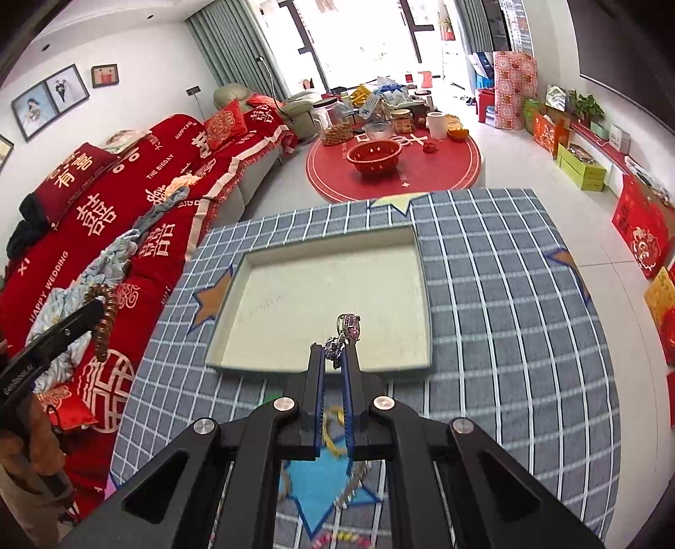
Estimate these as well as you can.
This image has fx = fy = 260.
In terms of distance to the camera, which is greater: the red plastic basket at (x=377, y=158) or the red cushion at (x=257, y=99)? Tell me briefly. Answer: The red cushion is farther.
